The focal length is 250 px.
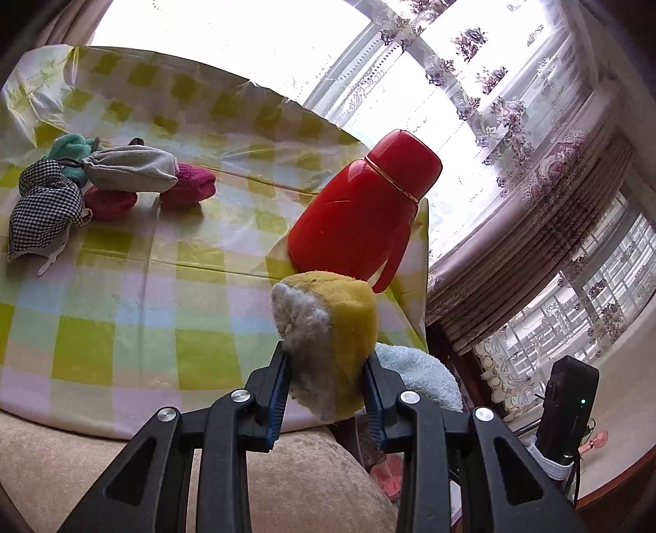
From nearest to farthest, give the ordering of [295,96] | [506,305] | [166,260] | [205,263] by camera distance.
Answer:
[166,260]
[205,263]
[295,96]
[506,305]

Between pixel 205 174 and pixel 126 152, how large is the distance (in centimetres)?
10.9

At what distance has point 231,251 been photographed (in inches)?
11.55

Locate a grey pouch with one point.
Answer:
(131, 170)

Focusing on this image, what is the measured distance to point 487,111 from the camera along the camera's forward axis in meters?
0.730

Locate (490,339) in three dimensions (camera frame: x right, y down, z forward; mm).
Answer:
(1372, 469, 1717)

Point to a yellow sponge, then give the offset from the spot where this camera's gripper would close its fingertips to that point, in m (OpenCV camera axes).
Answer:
[332,332], offset (0.003, -0.019, -0.050)

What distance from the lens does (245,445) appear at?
0.061 meters

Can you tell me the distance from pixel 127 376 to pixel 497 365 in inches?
87.30

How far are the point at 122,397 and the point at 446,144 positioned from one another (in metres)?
1.083

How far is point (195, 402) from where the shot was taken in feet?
0.530

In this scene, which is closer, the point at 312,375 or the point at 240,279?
the point at 312,375

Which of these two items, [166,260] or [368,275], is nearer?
[166,260]

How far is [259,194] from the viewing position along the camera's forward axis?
16.81 inches

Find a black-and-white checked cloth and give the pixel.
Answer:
(43, 213)

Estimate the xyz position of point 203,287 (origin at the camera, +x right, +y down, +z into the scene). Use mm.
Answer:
(-122, 5, 236)

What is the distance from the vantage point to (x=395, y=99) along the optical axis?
1.971 feet

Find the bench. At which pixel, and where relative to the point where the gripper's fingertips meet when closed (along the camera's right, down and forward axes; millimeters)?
(135, 287), offset (-173, -30, 56)

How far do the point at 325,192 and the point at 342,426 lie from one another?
29.1 cm

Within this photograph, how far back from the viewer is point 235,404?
0.228ft

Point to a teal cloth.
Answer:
(70, 146)

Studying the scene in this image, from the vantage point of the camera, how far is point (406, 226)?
0.930 ft
